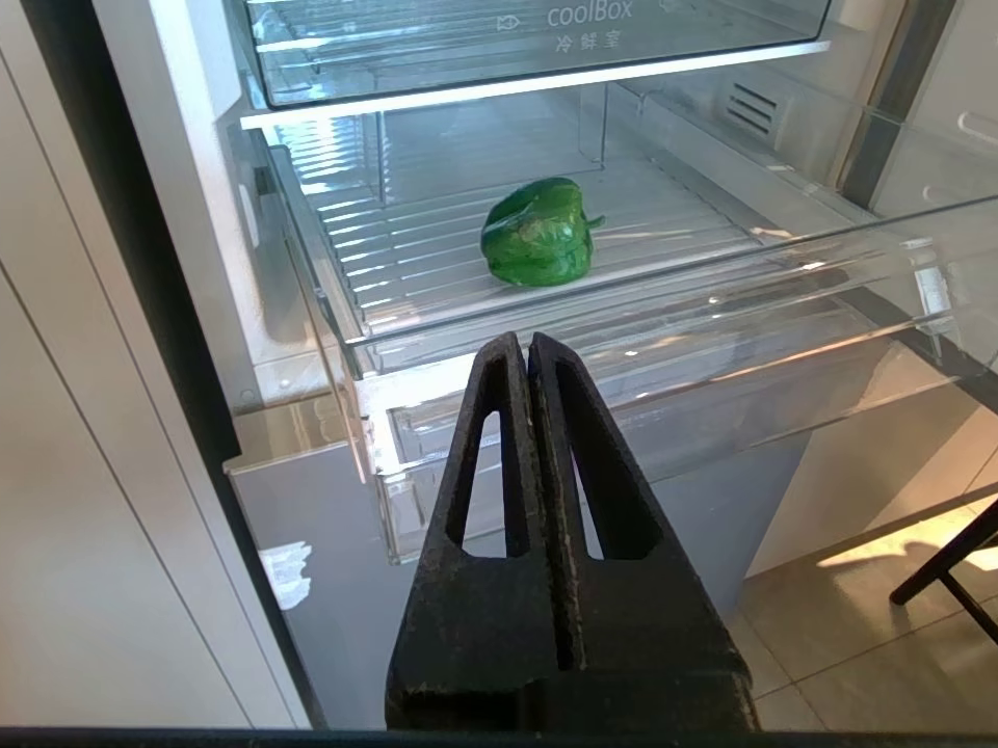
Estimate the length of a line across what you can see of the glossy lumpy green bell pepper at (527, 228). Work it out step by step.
Actual size ≈ 8.8 cm
Endpoints: (488, 217), (594, 247)
Size in the image = √((594 − 488)² + (247 − 217)²) = 110 px
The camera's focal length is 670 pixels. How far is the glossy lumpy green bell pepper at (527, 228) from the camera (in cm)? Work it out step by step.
Distance from the camera = focal length × actual size ÷ size in the image = 670 × 8.8 ÷ 110 = 53.6 cm
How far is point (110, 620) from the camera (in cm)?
62.8
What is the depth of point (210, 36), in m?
0.38
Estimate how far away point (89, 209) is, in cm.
41.1
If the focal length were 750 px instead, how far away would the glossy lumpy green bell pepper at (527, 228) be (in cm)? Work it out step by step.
Distance from the camera = focal length × actual size ÷ size in the image = 750 × 8.8 ÷ 110 = 60.0 cm
